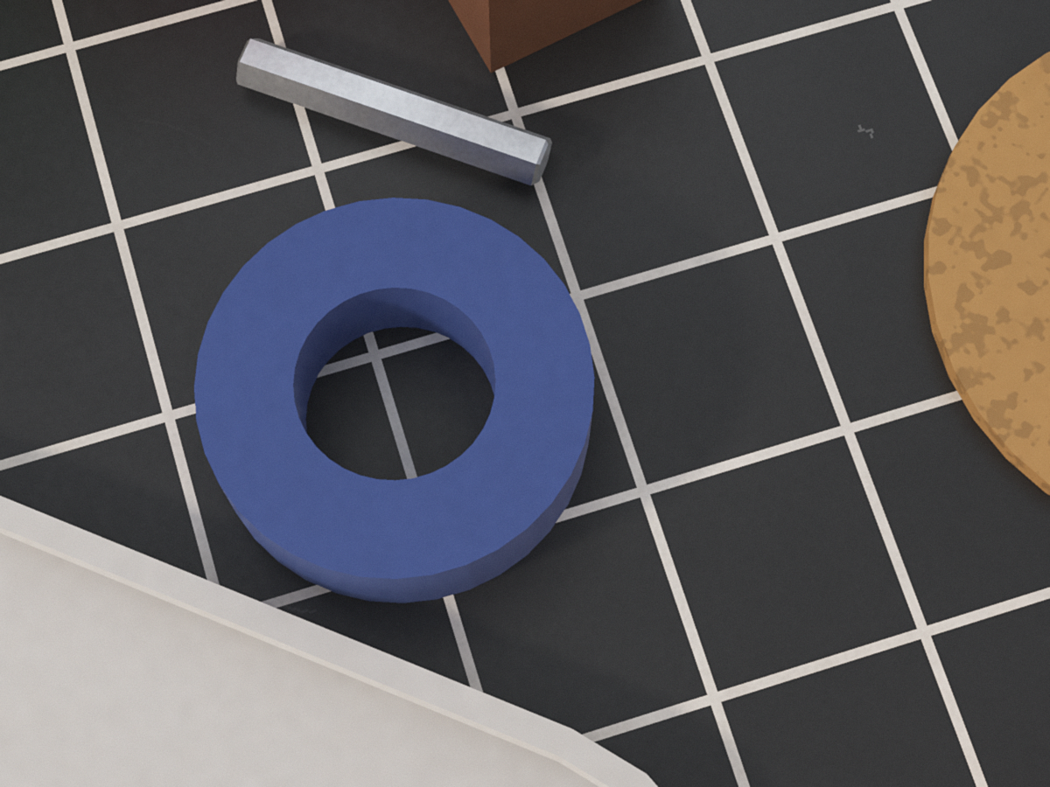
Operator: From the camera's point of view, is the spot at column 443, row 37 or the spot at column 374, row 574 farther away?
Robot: The spot at column 443, row 37 sits farther back.
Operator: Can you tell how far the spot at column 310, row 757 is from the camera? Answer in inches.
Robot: Estimated at 12.0 inches.
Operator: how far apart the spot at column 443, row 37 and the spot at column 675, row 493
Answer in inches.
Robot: It's about 3.7 inches.
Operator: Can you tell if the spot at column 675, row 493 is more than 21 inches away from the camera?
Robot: no
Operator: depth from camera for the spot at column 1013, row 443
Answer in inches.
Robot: It's 12.5 inches away.
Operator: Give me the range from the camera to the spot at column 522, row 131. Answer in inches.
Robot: About 13.0 inches.
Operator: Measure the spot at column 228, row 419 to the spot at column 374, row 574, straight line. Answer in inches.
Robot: I'd say 1.3 inches.
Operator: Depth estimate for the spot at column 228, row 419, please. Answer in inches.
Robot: The depth is 11.9 inches.
